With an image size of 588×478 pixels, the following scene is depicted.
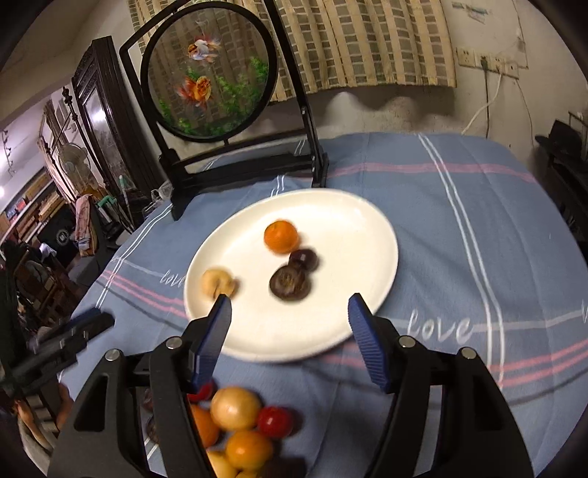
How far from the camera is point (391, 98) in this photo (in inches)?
29.53

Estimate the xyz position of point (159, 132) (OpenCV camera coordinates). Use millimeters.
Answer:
(-307, -250, 416)

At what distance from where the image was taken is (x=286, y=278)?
232 mm

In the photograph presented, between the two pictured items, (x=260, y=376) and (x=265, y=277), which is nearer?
(x=260, y=376)

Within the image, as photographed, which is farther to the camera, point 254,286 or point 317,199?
point 317,199

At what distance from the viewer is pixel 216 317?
9.1 centimetres

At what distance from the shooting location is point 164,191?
109.2 centimetres

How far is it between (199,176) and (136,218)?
142.3cm

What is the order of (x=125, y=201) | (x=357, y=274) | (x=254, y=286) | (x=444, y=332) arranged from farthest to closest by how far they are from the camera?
1. (x=125, y=201)
2. (x=254, y=286)
3. (x=357, y=274)
4. (x=444, y=332)

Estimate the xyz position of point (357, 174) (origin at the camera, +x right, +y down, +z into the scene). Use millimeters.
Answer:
(115, -116, 374)

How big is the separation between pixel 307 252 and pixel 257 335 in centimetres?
10.4

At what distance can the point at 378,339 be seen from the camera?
0.08 meters

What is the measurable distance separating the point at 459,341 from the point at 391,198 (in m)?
0.22

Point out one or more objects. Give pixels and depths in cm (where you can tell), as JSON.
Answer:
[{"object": "white plate", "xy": [331, 331]}, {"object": "small dark fruit", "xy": [304, 259], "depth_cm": 24.7}, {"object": "round goldfish panel", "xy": [209, 74], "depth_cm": 30.9}, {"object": "yellow pear", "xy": [217, 282], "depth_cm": 24.6}, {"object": "larger dark brown fruit", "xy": [289, 282], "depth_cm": 22.8}]

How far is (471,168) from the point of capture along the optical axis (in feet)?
0.94

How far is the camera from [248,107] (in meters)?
0.35

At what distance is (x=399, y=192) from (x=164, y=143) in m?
0.50

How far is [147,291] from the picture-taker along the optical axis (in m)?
0.31
